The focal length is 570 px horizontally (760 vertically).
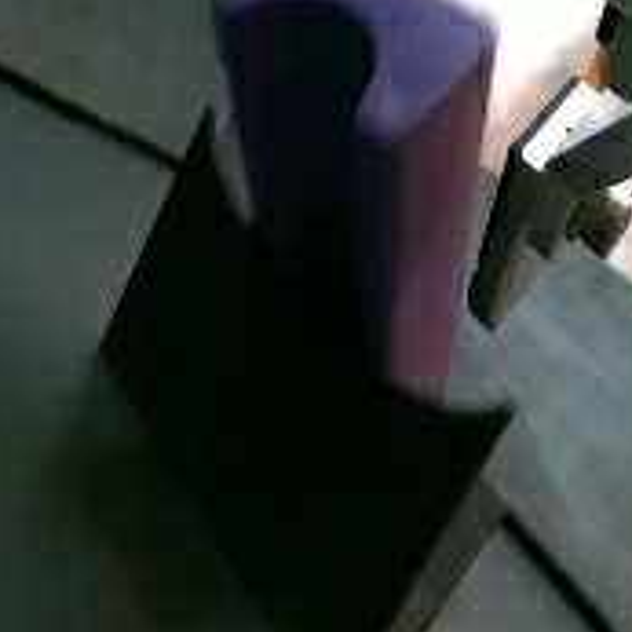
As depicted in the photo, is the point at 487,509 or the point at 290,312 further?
the point at 487,509

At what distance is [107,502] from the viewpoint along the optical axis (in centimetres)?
15.1

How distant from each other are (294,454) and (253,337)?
2.9cm

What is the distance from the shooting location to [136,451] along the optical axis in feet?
0.571

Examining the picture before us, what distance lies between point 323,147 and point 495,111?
1.645ft

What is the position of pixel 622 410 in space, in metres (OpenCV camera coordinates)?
(0.205, 0.047, 0.381)

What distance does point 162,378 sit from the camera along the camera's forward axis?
187mm

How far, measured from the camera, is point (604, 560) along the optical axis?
13.03 inches

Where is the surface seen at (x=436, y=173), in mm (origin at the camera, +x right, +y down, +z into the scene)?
(25, -23, 119)

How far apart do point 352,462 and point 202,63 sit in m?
0.408

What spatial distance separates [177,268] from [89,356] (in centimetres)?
3.8

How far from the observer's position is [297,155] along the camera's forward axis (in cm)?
15.5

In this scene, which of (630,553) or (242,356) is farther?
(630,553)

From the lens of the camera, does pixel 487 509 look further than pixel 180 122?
No

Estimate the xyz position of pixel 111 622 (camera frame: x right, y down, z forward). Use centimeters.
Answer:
(-4.4, 4.9, 12.6)

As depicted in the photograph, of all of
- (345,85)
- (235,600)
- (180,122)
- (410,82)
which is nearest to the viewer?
(410,82)

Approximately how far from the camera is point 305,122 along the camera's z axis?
5.81 inches

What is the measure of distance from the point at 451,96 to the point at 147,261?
120 millimetres

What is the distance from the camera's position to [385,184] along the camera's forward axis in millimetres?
112

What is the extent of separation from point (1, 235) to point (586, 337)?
37.1cm

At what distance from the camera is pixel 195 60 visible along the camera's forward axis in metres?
0.485

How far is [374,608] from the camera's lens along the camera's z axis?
0.146 meters

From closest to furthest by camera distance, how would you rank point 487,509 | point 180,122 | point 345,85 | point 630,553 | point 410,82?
point 410,82 → point 345,85 → point 487,509 → point 630,553 → point 180,122
